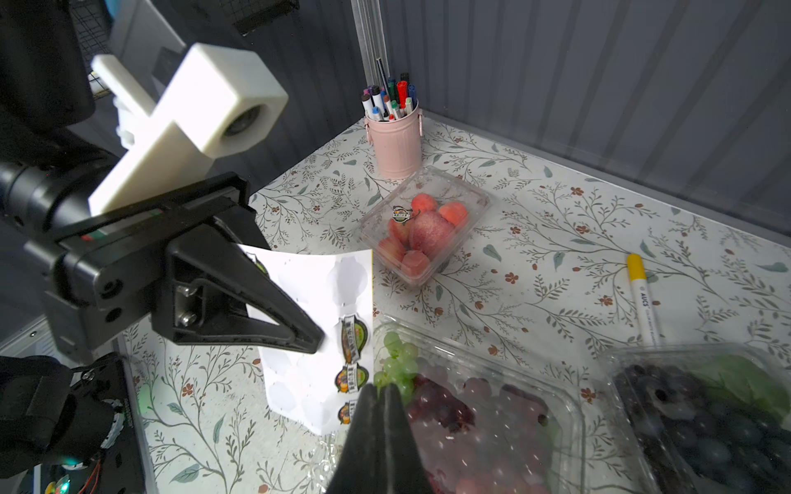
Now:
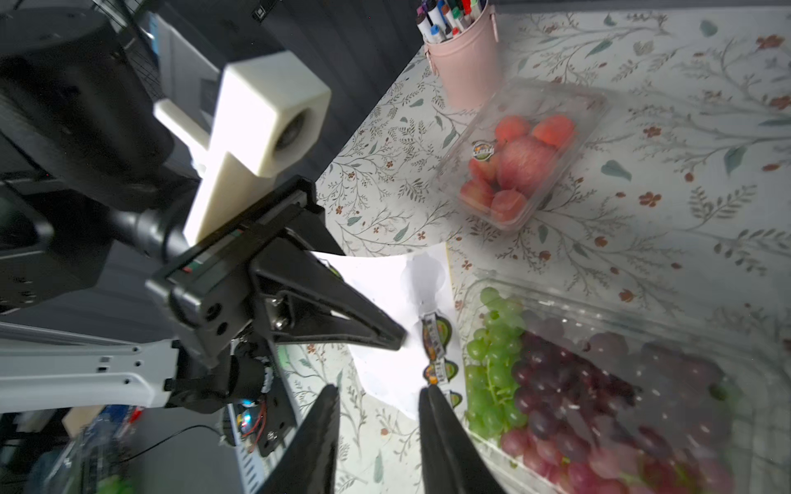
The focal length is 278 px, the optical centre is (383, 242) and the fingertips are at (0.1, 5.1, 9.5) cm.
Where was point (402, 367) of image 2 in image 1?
[314, 376]
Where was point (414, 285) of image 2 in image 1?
[338, 286]
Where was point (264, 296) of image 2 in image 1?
[177, 283]
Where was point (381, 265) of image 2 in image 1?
[310, 263]
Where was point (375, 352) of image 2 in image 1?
[288, 357]
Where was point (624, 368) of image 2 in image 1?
[487, 407]
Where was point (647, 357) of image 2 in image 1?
[503, 398]
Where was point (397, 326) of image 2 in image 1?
[316, 327]
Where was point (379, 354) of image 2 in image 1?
[292, 360]
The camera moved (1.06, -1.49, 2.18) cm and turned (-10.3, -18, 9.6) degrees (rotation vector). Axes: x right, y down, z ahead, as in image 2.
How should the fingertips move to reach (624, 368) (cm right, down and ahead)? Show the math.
In image 1: (487, 407)
Lens distortion: small, but non-square pixels can throw off triangulation
Depth ~ 20.4 cm
Right of the camera ~ 17.8 cm
Down from the camera ~ 8.6 cm
Offset = (right, down, depth) - fingertips = (17.8, 8.6, 20.4) - (0.1, 5.1, 9.5) = (17.7, 3.5, 10.9) cm
Between the fingers? no
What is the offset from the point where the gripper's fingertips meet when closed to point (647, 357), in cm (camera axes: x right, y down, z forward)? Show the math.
In image 1: (503, 398)
Lens distortion: small, but non-square pixels can throw off triangulation
Depth ~ 20.2 cm
Right of the camera ~ 19.3 cm
Down from the camera ~ 7.8 cm
Offset = (right, down, depth) - fingertips = (19.3, 7.8, 20.2) - (0.1, 5.1, 9.5) = (19.2, 2.7, 10.7) cm
Between the fingers? no
